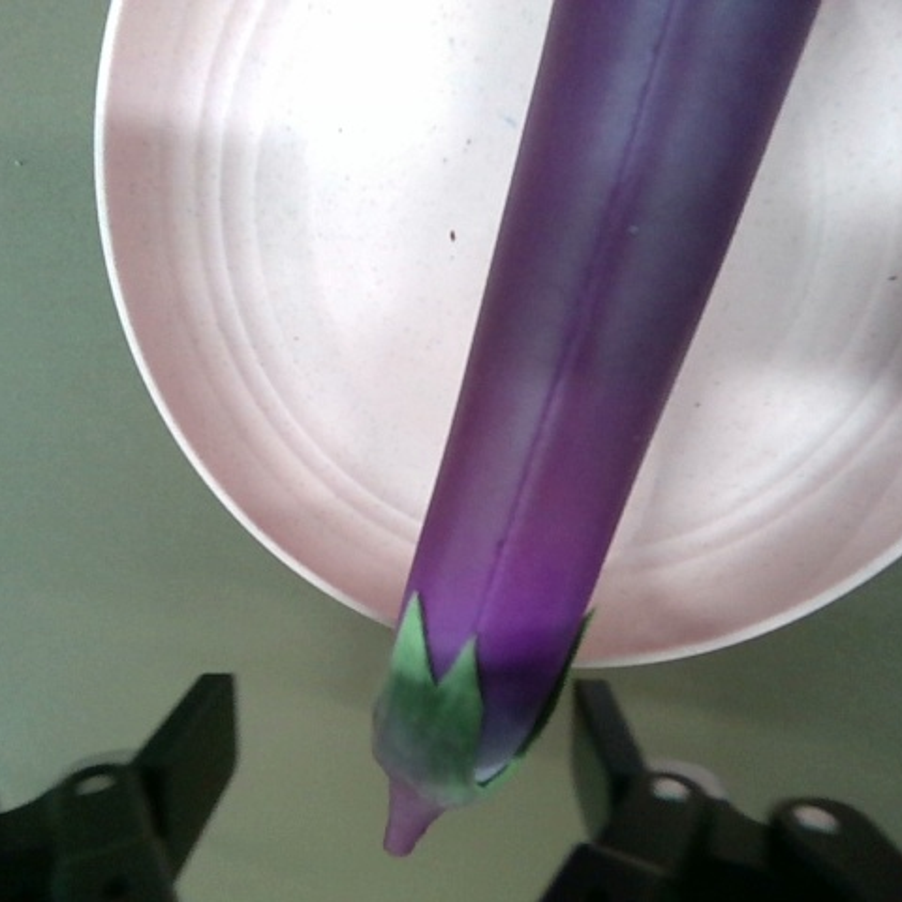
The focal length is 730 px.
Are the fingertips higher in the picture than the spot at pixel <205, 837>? yes
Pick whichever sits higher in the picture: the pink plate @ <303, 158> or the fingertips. the pink plate @ <303, 158>
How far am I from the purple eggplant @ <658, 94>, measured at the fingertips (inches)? 5.3 in
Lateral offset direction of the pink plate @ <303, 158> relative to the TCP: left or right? left
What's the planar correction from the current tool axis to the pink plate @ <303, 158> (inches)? left 1.0 in, then up 5.2 in
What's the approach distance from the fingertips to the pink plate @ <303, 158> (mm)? 19 mm
